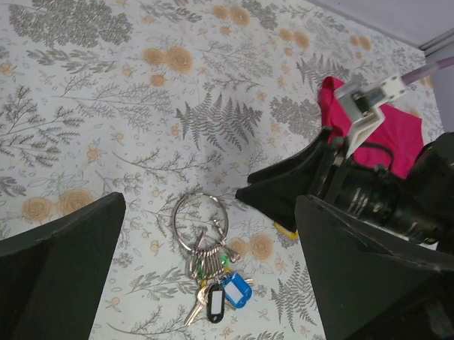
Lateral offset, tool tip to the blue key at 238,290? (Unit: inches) 1.4 inches to the right
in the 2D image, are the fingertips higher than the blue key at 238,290 yes
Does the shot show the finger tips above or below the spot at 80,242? above
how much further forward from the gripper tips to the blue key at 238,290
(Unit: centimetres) 4.0 centimetres
